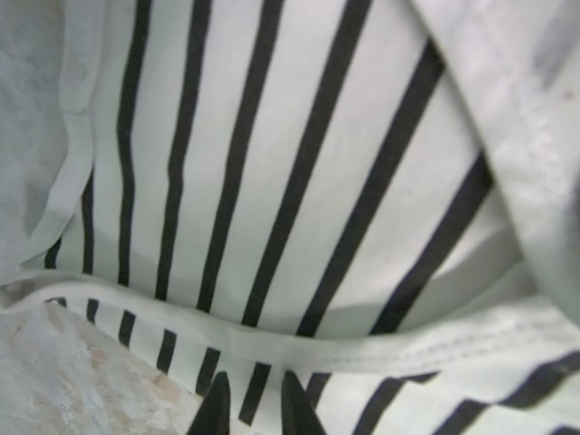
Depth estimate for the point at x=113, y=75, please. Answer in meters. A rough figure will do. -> 0.09 m.
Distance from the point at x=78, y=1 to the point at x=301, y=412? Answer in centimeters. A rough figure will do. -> 13 cm.
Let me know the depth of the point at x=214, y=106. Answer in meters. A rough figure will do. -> 0.08 m.
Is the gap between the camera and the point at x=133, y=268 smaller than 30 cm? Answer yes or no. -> Yes.
